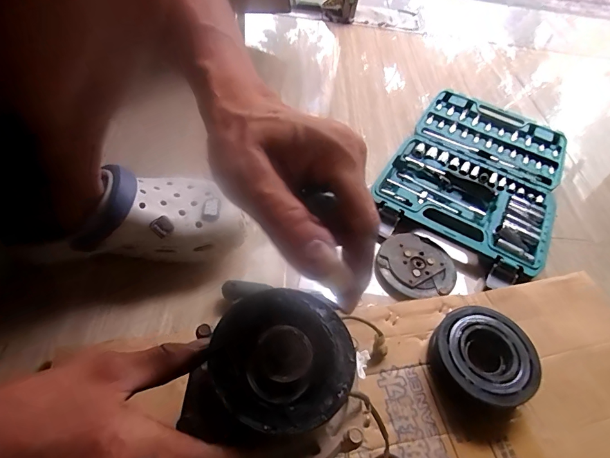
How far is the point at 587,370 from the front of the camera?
1.364 ft

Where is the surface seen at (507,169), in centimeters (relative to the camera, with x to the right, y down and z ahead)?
(32.4, -9.5, 63.1)

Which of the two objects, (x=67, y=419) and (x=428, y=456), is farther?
(x=428, y=456)

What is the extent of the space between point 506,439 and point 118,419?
0.356 metres

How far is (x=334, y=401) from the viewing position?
220mm

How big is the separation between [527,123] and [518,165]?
0.124 metres

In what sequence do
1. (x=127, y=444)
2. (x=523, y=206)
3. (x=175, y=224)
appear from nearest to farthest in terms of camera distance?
(x=127, y=444)
(x=175, y=224)
(x=523, y=206)

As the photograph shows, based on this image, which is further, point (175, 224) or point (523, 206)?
point (523, 206)

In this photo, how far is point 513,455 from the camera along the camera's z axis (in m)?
0.368

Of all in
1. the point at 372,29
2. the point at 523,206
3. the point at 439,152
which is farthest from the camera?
the point at 372,29

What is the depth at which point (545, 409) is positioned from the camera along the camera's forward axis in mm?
399

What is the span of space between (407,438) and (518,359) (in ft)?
0.451

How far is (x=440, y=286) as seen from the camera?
1.593 ft

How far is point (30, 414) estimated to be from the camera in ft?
0.622

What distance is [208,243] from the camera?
439 millimetres

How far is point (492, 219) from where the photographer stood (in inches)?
22.31

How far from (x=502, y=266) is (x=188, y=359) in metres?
0.423

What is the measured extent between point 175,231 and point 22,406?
25.0 cm

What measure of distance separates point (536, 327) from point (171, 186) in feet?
1.492

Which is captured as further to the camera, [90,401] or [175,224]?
[175,224]

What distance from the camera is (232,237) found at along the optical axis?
0.455 metres

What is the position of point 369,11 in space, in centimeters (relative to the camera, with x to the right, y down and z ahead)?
(17.0, -56.9, 103.2)

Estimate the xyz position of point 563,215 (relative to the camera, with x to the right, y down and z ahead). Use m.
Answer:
(0.425, -0.023, 0.646)
